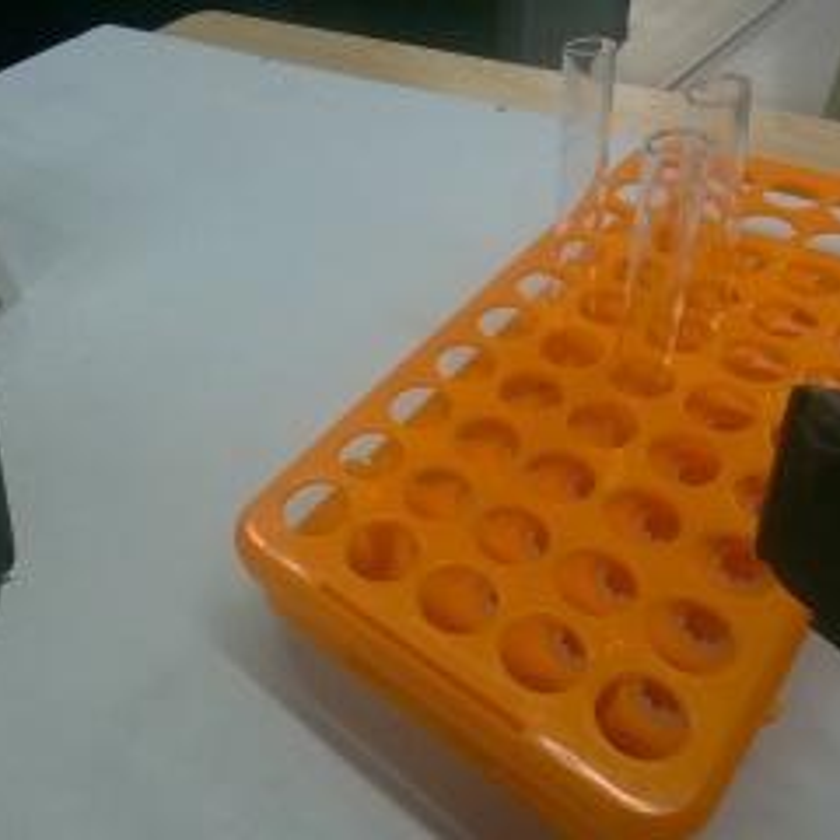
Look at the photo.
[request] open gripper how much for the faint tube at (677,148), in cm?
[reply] Side to side, the width of the faint tube at (677,148) is about 1.5cm.
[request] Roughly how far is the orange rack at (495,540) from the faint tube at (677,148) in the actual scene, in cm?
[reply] The 3D distance between the orange rack at (495,540) and the faint tube at (677,148) comes to 10.1cm.
